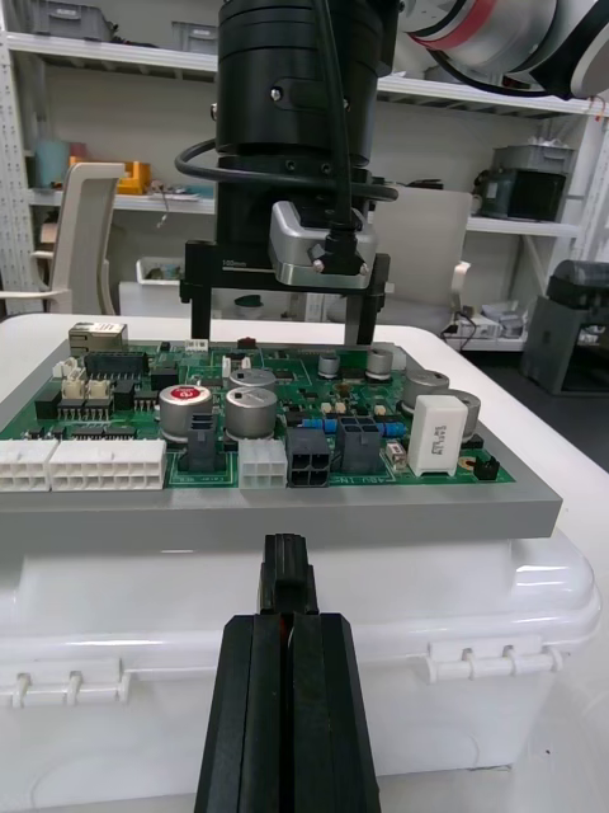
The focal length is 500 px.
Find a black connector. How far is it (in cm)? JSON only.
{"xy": [312, 455], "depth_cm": 15.4}
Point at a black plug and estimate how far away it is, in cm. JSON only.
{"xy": [286, 572], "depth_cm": 11.8}
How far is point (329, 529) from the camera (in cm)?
15.2
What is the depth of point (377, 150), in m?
2.76
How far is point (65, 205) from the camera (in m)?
1.13
